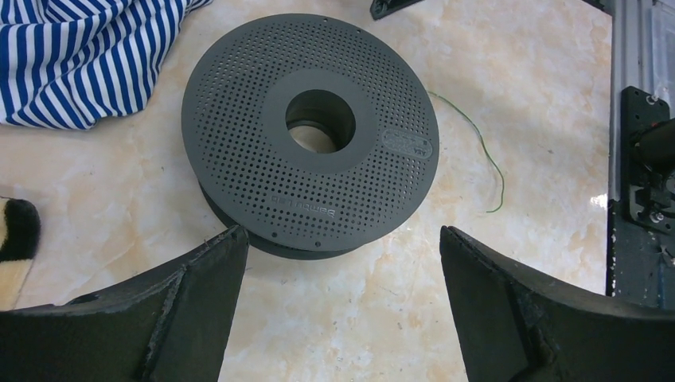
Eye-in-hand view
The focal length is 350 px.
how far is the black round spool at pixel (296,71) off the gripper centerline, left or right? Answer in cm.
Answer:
3.7 centimetres left
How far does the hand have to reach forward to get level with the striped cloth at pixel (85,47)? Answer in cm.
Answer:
19.2 centimetres
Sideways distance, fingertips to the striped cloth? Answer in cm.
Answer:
21.5 centimetres left
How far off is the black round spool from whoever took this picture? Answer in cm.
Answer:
27.1 centimetres
